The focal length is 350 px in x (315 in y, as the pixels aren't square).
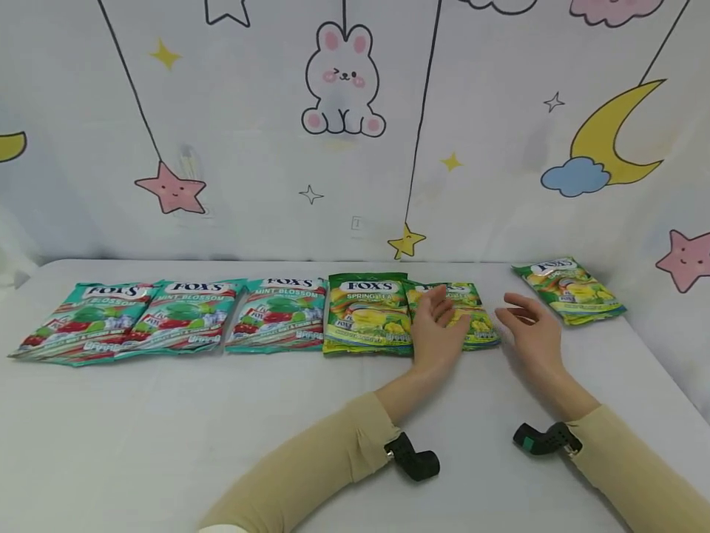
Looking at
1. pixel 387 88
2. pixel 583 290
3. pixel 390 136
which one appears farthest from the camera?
pixel 583 290

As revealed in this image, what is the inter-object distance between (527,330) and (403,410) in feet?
0.69

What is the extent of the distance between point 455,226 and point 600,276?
335mm

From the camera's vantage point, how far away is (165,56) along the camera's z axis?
0.42 metres

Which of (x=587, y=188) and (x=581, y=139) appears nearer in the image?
(x=581, y=139)

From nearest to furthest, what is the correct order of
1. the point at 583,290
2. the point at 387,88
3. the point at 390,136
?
1. the point at 387,88
2. the point at 390,136
3. the point at 583,290

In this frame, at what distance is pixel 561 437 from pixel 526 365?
99 mm

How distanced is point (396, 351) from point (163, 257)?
1.534ft

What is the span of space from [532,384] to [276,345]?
351 mm

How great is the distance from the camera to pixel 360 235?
0.62 metres

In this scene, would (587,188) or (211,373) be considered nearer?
(211,373)

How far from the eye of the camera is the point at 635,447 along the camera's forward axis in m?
0.33

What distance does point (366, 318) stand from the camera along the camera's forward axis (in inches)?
20.72

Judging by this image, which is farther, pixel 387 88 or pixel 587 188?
pixel 587 188

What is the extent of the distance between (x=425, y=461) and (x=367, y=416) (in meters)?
0.08

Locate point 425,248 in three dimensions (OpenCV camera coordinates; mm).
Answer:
(135, -39, 658)

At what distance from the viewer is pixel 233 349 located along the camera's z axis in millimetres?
504

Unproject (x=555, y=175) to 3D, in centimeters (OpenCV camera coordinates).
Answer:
(32.2, -16.3, 53.3)

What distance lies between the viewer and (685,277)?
46.0 centimetres

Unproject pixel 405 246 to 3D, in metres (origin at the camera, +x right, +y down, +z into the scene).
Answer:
(0.096, -0.042, 0.651)

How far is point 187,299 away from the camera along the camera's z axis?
1.789 ft

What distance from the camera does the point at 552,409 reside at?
410mm

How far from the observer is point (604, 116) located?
1.484ft
